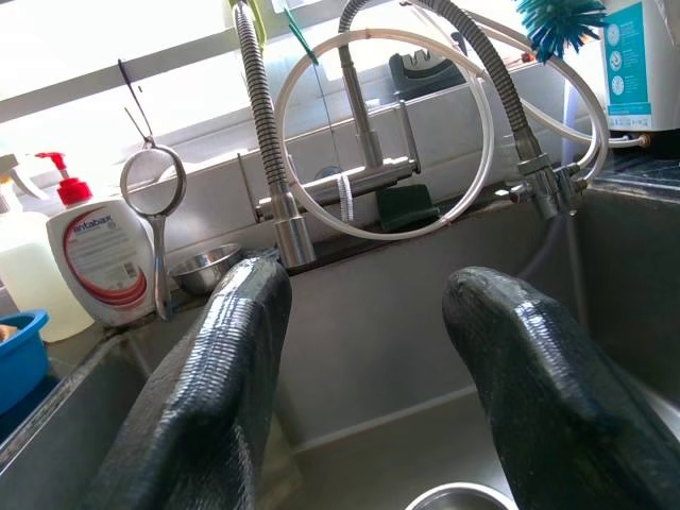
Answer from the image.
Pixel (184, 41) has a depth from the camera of 47.6cm.
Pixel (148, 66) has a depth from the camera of 47.3cm.
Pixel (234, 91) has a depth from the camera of 56.8cm.
